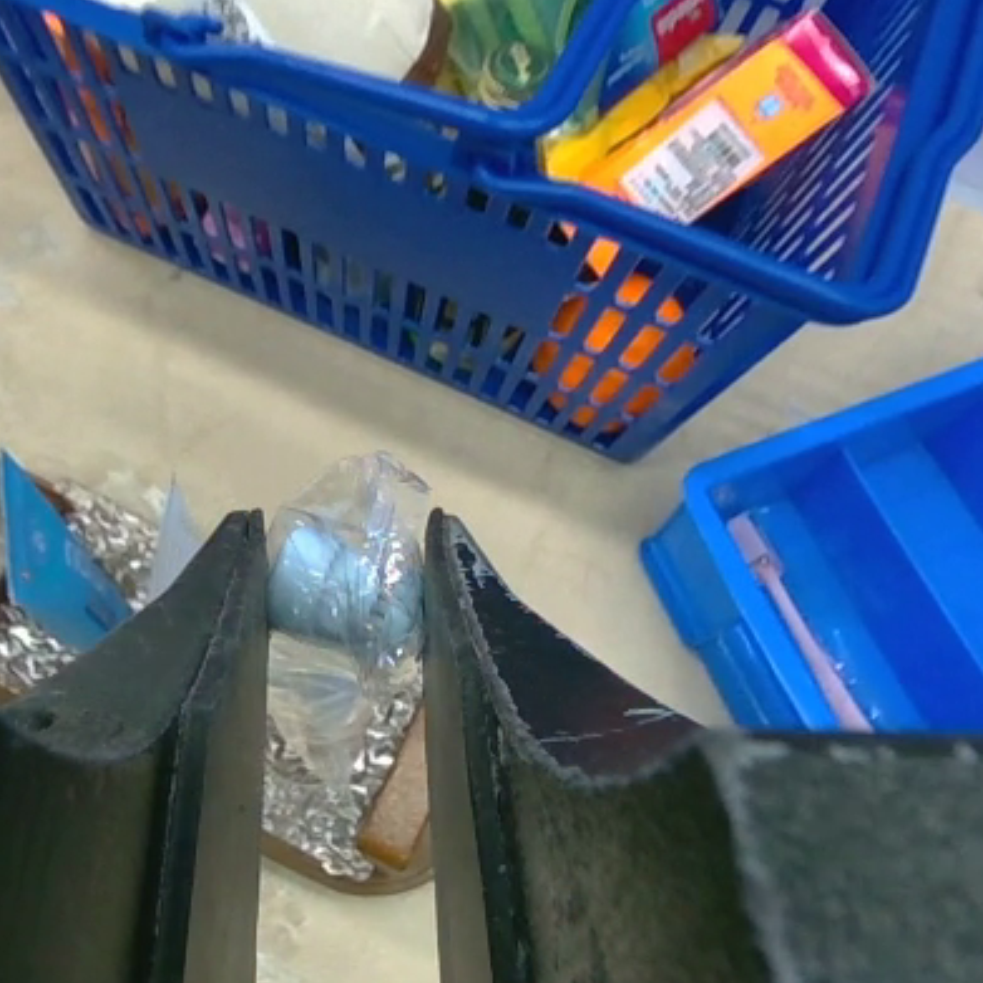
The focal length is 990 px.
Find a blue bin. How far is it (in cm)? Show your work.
Position in the image: (378, 212)
Endpoints: (31, 129), (979, 129)
Span in the image = 979 - 31 = 948 px
Physical span ≈ 38.8 cm
Distance from the camera = focal length · physical span / span in the image = 990 · 38.8 / 948 = 40.5 cm
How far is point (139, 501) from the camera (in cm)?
47.9
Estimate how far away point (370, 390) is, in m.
0.509
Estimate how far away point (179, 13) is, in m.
0.347
